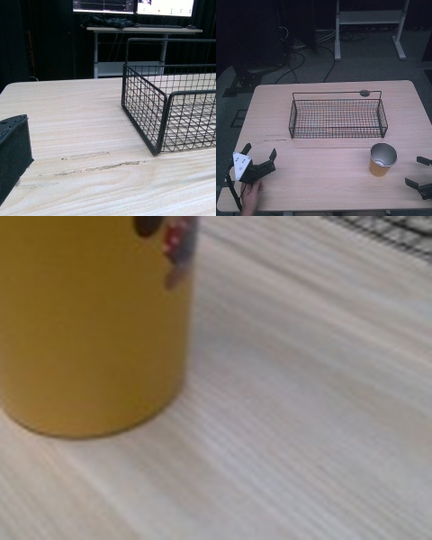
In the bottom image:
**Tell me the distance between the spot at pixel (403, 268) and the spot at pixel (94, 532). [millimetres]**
154 millimetres

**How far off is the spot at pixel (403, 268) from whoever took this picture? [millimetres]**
247 millimetres

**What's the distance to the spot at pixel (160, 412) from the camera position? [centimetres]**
18.7 centimetres

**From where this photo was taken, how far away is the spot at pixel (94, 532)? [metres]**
0.157 metres

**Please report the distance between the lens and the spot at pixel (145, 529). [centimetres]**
15.7 centimetres

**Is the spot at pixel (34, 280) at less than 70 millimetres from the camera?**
no

